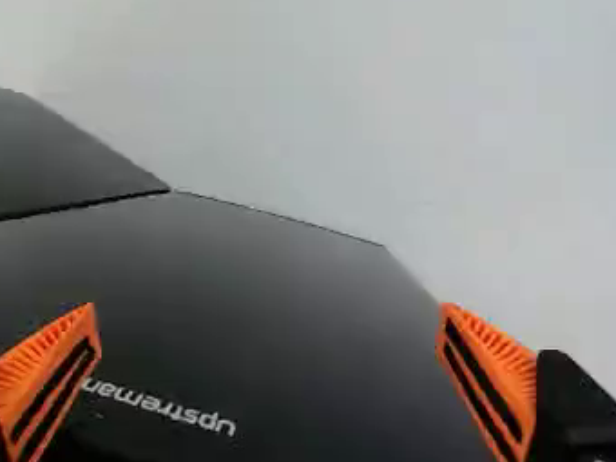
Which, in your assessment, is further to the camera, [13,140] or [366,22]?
[366,22]

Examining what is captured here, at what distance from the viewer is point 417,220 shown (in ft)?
3.04

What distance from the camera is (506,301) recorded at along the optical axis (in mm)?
948

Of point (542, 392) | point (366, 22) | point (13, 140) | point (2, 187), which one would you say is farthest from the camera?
point (366, 22)

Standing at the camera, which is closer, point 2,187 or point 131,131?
point 2,187

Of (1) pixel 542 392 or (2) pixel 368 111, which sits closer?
(1) pixel 542 392

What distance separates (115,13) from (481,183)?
842 mm

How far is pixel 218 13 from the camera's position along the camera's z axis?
87.0 centimetres

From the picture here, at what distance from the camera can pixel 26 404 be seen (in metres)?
0.12

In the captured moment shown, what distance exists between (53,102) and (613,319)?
127.0 cm

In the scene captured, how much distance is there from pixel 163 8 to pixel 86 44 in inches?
7.41

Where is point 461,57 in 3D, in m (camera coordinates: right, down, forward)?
(0.301, -0.345, 0.884)

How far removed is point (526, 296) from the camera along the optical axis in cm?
94.7

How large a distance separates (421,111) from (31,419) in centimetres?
88.3

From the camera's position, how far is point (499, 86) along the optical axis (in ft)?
2.92

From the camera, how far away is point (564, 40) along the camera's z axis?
0.88 meters

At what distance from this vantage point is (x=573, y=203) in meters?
0.92

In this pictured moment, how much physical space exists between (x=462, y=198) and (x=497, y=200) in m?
0.07

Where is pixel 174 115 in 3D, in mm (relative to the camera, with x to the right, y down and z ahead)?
(-285, -248, 899)

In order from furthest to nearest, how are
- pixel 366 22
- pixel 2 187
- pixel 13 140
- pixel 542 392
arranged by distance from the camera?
pixel 366 22 > pixel 13 140 > pixel 2 187 > pixel 542 392

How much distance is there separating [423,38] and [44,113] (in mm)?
781

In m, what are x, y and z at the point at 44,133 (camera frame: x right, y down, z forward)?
(-0.456, -0.169, 0.705)

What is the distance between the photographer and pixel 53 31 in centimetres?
87.6
